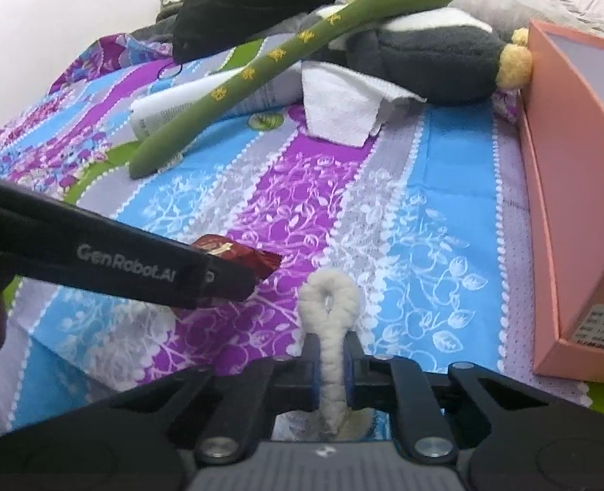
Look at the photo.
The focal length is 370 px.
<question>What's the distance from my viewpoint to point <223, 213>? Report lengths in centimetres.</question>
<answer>About 28 centimetres from the camera.</answer>
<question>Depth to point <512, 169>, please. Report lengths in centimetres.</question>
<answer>Close to 28 centimetres.</answer>
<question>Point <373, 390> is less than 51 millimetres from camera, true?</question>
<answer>no</answer>
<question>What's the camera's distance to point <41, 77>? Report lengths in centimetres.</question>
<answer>Close to 109 centimetres.</answer>
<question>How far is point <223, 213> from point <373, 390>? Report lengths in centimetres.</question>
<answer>Roughly 21 centimetres.</answer>
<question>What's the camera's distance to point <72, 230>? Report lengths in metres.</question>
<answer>It's about 0.08 metres away.</answer>
